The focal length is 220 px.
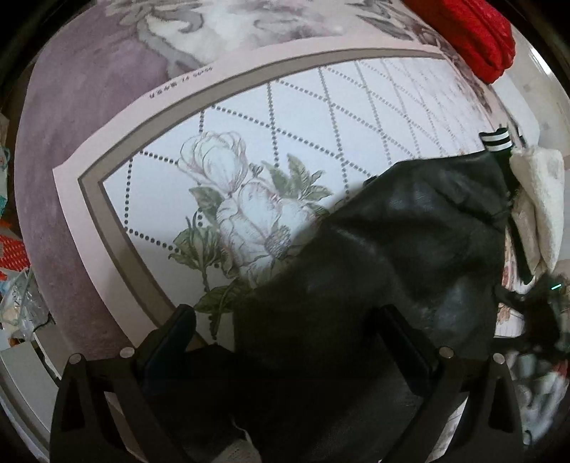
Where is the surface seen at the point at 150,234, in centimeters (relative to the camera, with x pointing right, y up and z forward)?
(-8.6, 0.5, 12.0)

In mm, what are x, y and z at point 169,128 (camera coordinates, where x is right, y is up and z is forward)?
(-85, 84, 128)

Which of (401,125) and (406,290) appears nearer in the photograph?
(406,290)

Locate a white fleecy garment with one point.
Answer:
[545,206]

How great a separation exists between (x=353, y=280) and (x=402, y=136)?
177 millimetres

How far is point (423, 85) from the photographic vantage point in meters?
0.23

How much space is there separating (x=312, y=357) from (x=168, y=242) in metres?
0.11

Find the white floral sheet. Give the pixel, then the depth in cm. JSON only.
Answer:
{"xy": [292, 118], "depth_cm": 15.3}

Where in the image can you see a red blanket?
[473, 32]

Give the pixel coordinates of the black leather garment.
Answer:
[385,270]

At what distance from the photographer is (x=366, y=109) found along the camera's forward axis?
17.7cm

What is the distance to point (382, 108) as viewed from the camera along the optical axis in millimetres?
185

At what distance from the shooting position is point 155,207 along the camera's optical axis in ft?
0.40

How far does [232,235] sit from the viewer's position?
0.13 metres

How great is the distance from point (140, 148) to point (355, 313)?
178mm

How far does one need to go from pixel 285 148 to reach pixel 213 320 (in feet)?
0.42

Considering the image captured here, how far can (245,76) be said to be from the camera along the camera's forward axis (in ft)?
0.48

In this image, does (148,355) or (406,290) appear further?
(406,290)

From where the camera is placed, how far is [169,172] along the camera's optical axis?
0.414ft

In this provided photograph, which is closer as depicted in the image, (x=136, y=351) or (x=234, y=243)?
(x=136, y=351)

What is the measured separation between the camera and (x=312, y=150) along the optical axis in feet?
0.51
